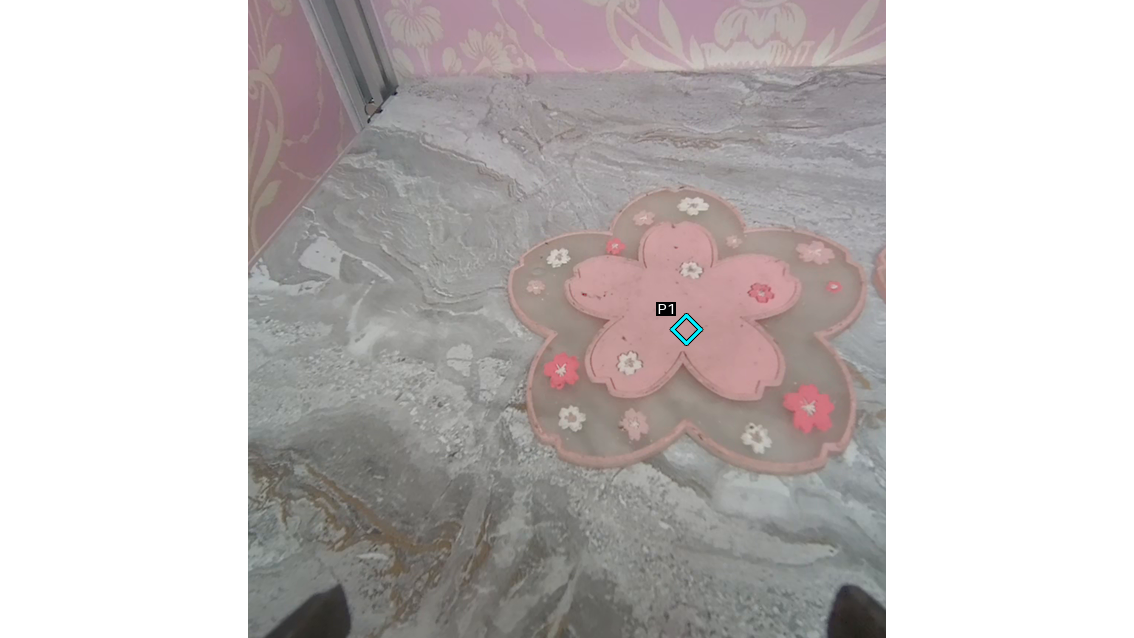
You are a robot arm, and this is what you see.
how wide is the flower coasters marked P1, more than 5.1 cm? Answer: yes
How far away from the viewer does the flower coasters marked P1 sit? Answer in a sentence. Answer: The z-distance from the camera to the flower coasters marked P1 is 20 cm.
